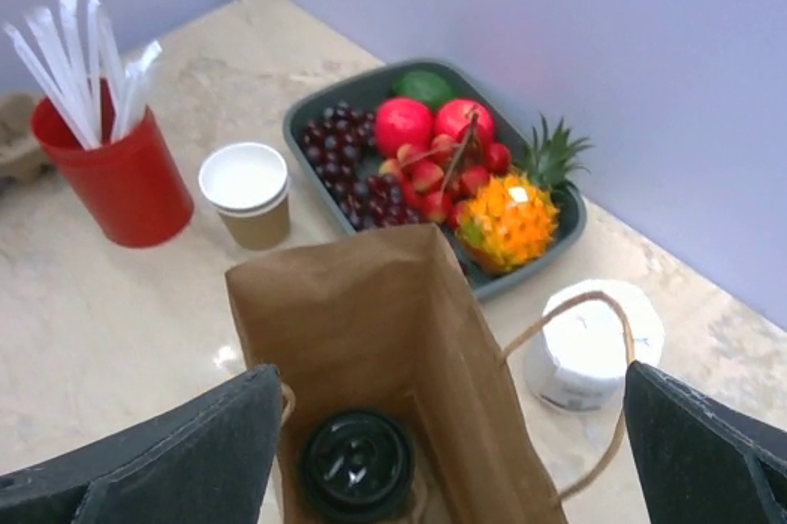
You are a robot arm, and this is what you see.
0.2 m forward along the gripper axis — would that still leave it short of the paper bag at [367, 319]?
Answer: no
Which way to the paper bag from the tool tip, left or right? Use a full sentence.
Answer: With the gripper as reference, the paper bag sits to the left.
